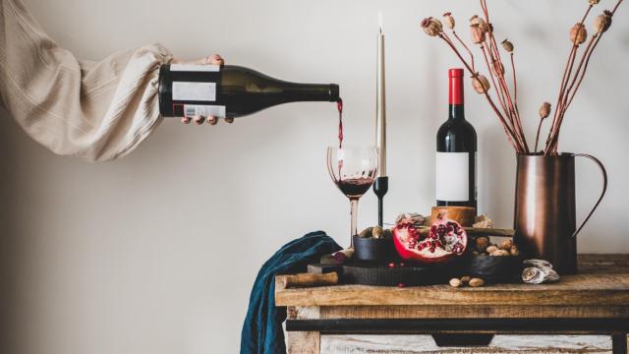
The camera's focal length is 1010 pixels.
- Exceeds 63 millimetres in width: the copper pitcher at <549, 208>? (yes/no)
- Yes
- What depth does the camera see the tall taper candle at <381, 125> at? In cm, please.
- About 180 centimetres
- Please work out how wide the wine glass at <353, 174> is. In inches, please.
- About 3 inches
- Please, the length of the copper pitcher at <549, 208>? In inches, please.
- About 8 inches
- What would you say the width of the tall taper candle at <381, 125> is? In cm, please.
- About 2 centimetres
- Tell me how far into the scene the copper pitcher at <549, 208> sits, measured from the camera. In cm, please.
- About 169 centimetres
